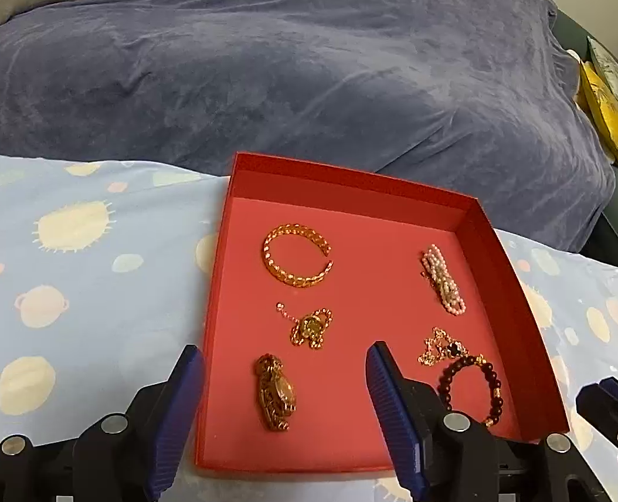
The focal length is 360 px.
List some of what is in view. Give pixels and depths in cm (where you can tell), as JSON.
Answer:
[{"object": "pink pearl bracelet", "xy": [442, 287]}, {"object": "gold watch", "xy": [275, 392], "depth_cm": 20.0}, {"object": "shallow red tray", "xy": [373, 318], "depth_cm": 27.2}, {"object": "small gold pendant chain", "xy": [312, 328]}, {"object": "gold chain bangle", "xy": [297, 256]}, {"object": "blue blanket", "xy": [256, 45], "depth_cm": 66.3}]

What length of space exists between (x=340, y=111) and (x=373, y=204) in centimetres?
44.3

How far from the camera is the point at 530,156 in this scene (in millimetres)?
807

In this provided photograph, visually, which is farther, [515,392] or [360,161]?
[360,161]

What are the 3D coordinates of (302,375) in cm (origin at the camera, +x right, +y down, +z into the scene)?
(-0.3, 8.1, 22.7)

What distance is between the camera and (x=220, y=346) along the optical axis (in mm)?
225

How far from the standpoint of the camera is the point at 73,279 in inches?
8.72

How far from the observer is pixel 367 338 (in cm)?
25.9

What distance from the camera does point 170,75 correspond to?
0.63 m

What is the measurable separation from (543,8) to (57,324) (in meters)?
1.84

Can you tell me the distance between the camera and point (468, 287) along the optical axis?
32.0 cm

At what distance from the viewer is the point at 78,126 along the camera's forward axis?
25.57 inches

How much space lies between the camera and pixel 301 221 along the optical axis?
1.060 ft

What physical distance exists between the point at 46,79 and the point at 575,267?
103.5cm

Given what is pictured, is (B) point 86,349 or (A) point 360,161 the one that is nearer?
(B) point 86,349

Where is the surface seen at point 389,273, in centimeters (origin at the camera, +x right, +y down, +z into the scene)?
(7.0, 1.9, 30.8)

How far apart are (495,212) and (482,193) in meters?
0.07

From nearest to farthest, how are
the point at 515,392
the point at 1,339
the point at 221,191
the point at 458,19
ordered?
the point at 1,339
the point at 515,392
the point at 221,191
the point at 458,19
